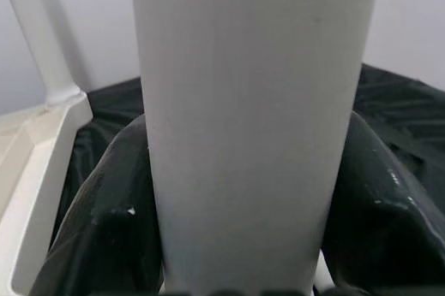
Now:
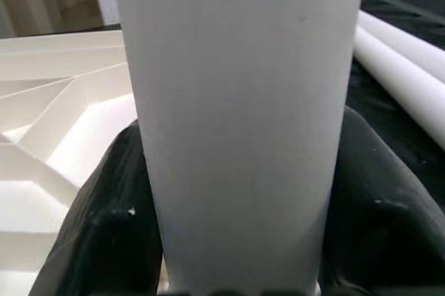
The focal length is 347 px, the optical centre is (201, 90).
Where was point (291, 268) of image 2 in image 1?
on the gripper
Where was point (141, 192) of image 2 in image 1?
on the gripper
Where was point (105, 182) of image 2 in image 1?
on the gripper
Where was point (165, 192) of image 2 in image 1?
moved
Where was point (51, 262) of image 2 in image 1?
on the gripper
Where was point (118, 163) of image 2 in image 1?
on the gripper
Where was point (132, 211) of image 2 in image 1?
on the gripper
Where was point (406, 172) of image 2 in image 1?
on the gripper
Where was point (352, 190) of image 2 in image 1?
on the gripper
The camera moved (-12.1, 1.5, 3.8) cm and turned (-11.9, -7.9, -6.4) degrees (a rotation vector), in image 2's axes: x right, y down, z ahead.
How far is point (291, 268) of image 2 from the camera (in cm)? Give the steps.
Same point in image 1: it moves with the camera, so can't triangulate
Estimated depth ≈ 6.3 cm
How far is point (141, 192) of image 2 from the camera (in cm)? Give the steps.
Same point in image 1: it moves with the camera, so can't triangulate
Estimated depth ≈ 6.0 cm
